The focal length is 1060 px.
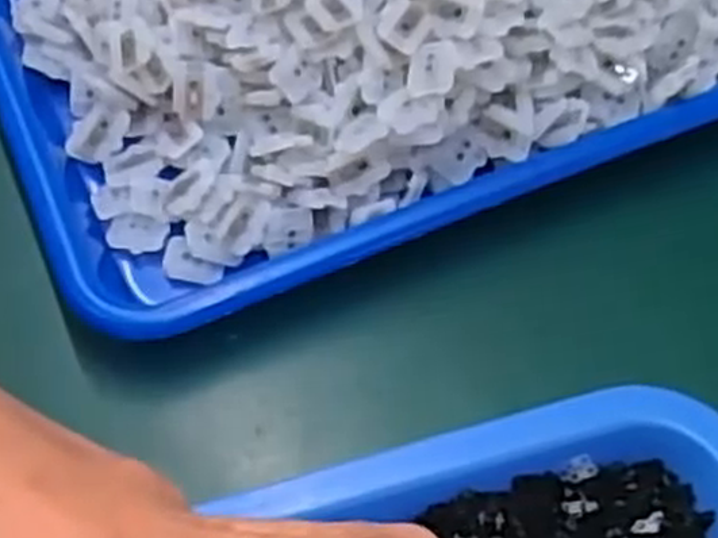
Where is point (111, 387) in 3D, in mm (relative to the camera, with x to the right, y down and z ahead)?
(-88, 42, 372)

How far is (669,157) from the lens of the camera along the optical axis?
1.266ft

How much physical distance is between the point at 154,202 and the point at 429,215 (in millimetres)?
100

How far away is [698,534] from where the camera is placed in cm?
32.7

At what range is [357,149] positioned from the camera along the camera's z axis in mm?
364

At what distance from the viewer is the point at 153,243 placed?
375 mm

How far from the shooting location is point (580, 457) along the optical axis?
332mm

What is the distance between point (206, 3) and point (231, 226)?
3.52 inches

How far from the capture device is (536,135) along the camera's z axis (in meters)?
0.383

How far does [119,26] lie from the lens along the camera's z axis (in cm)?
39.4

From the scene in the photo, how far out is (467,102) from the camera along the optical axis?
37.4 cm

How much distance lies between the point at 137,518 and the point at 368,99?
0.180 meters

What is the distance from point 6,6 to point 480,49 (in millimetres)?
197

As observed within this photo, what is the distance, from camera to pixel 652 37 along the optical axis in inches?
15.75

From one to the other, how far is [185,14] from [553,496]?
213 mm

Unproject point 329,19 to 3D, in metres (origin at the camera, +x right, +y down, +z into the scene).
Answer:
(-0.011, -0.088, 0.373)

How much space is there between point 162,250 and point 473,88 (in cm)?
12.4

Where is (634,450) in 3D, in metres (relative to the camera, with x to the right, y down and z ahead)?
(0.084, 0.056, 0.333)
